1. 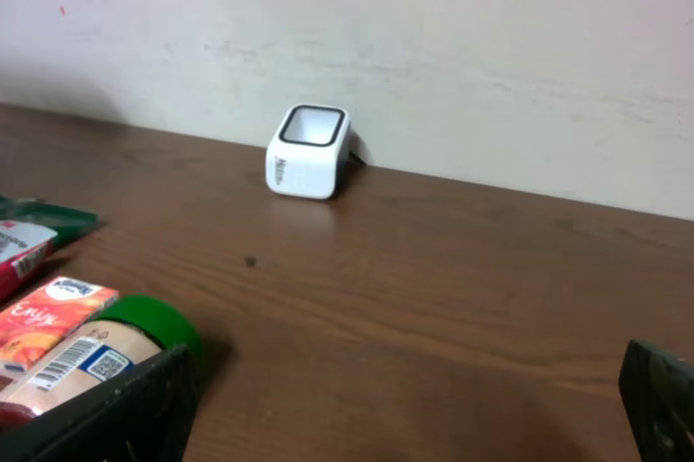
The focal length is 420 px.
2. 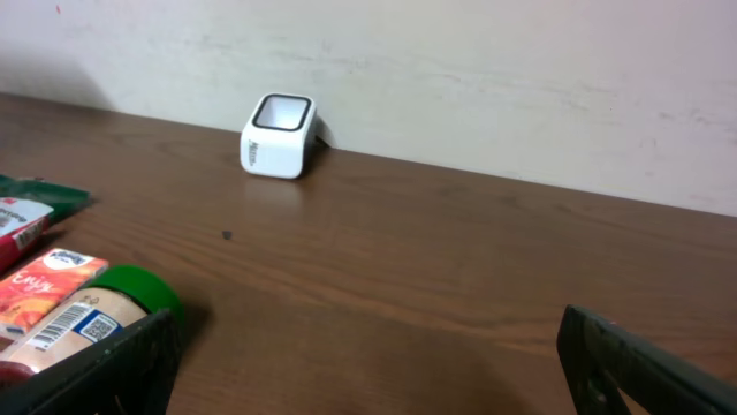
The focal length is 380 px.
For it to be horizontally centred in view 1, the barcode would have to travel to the right.
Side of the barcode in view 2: left.
